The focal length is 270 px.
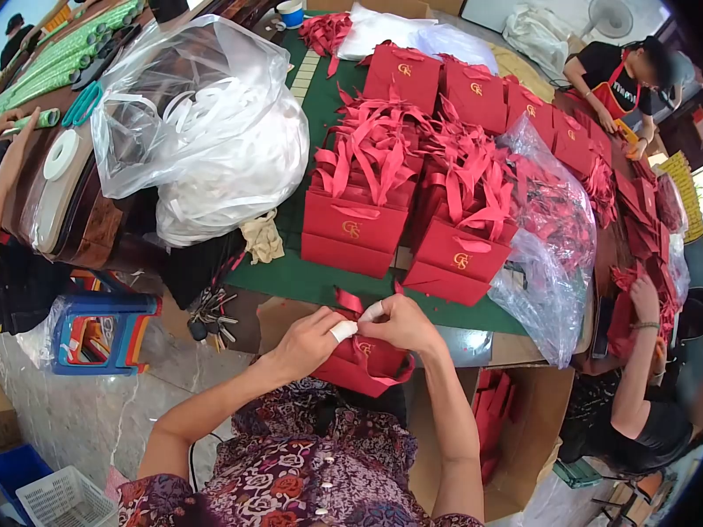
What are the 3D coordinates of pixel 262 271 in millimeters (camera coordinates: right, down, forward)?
(-151, 14, 442)

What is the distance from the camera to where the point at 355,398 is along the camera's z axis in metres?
0.514

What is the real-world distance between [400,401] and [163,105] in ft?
2.306

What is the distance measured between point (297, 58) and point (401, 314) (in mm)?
629

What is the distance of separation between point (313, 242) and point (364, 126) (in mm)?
195

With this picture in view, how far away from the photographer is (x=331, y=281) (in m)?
0.448

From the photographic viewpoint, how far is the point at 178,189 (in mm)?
297

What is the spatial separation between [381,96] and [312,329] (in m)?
0.435

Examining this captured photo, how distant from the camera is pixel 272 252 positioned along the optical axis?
0.436 metres

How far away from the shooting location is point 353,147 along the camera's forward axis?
0.360 metres

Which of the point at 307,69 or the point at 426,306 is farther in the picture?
the point at 307,69

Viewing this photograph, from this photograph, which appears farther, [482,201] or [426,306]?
[426,306]

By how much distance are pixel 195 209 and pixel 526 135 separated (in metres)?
0.599

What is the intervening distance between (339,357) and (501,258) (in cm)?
29.9

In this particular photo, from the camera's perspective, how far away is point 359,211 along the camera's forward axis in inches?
14.09

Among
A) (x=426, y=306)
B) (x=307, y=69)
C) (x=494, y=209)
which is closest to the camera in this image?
(x=494, y=209)

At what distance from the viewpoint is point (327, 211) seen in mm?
375

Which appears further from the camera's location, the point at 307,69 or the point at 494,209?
the point at 307,69

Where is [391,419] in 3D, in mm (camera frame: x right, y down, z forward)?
(85, 311, 476)

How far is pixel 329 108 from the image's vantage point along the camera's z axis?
1.685 feet

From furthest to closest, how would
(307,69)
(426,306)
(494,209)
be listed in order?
(307,69), (426,306), (494,209)

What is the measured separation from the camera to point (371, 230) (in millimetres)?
385

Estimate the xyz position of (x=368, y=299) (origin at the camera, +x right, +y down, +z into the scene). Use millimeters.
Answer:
(29, 60, 456)
